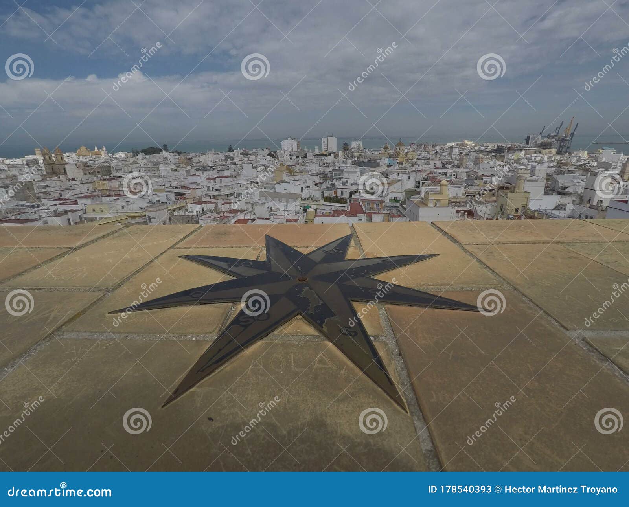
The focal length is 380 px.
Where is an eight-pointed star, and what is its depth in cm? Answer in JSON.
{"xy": [298, 297], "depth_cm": 44.4}
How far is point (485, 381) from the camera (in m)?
0.33
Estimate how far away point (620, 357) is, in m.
0.35
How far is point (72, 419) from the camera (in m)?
0.30
